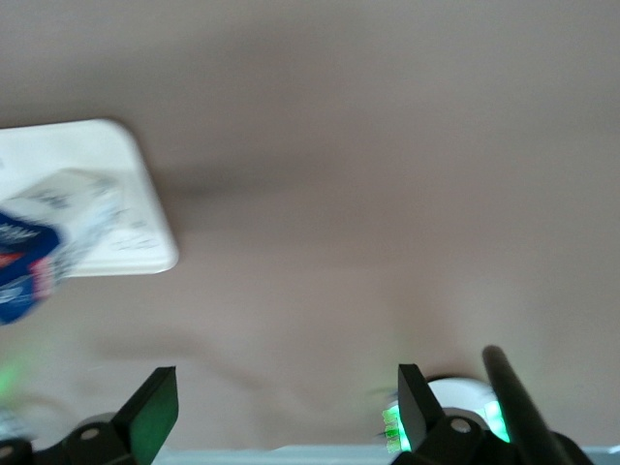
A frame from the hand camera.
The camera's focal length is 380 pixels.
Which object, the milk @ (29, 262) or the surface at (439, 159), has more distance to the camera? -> The surface at (439, 159)
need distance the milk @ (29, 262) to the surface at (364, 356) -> 0.472 m
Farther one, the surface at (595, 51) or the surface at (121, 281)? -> The surface at (121, 281)
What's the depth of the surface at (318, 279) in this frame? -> 0.527 m
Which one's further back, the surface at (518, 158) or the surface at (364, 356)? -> The surface at (364, 356)
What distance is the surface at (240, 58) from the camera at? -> 0.372 m
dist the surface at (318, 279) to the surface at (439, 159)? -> 0.228 m
